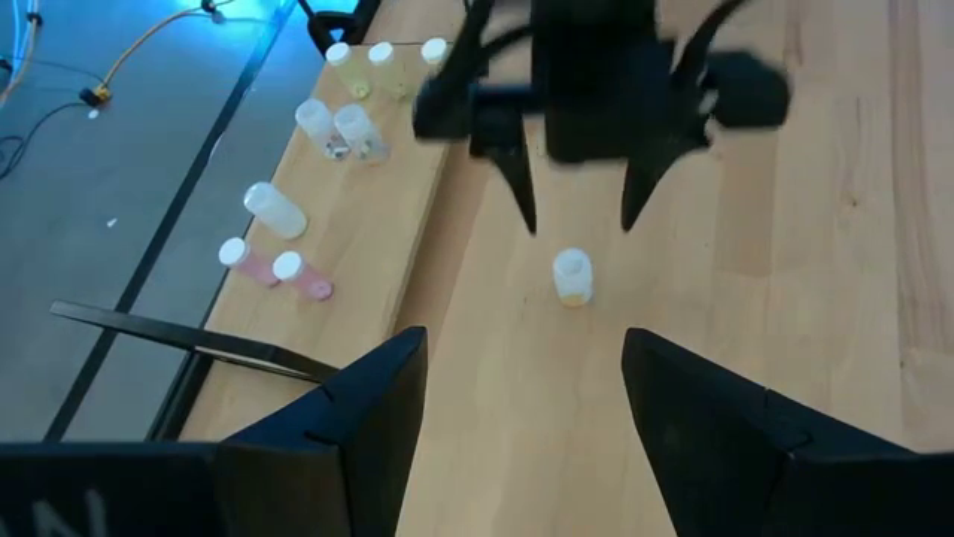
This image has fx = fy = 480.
[request] how far away is the white cap at pixel x=233, y=252 from the camera in this shot
a) 208 millimetres
b) 435 millimetres
[reply] b)
[request] If the gripper moves 400 millimetres in the direction it points, is it still short of the pink bottle at pixel x=292, y=270, or not?
a) Yes
b) No
[reply] b)
[request] Is the gripper to the left of the pink bottle at pixel x=292, y=270 in the image?
a) Yes
b) No
[reply] b)
[request] Sideways distance, fingertips to the white cap at pixel x=233, y=252?
a) 237 millimetres to the right
b) 237 millimetres to the left
[reply] b)
